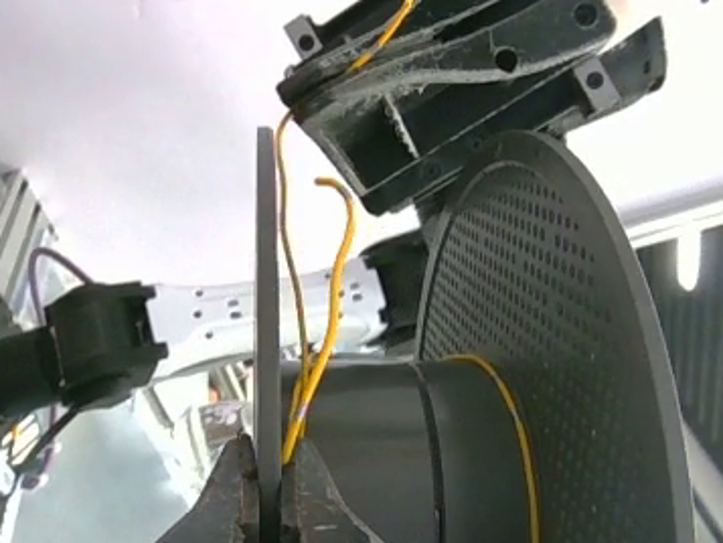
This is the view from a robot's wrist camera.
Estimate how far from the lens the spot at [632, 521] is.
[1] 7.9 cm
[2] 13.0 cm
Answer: 2
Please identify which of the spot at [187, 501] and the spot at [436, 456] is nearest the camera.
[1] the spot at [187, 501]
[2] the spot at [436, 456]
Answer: 2
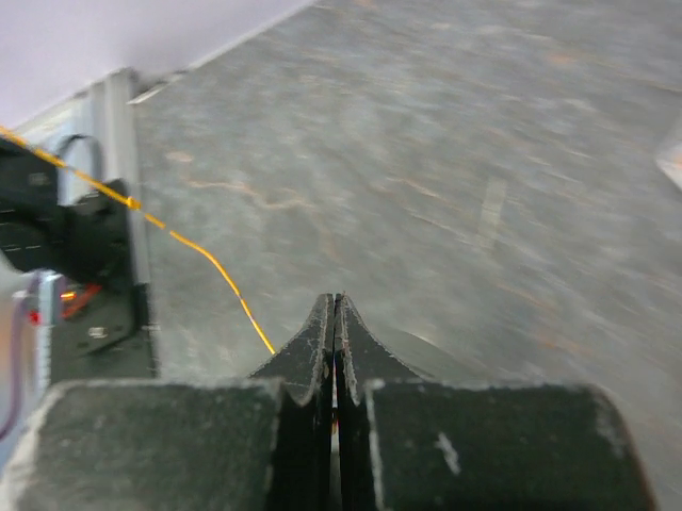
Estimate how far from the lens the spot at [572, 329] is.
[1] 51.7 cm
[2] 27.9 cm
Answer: 2
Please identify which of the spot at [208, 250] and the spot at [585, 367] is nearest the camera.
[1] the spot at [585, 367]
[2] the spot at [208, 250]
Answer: 1
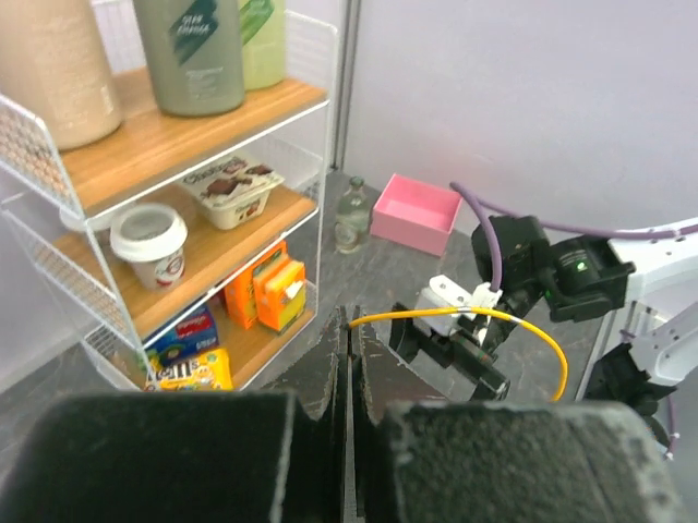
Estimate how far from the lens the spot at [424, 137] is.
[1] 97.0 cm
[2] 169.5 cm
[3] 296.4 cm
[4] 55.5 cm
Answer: 1
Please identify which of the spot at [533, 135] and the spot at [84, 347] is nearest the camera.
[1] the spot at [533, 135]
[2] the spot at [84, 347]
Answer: 2
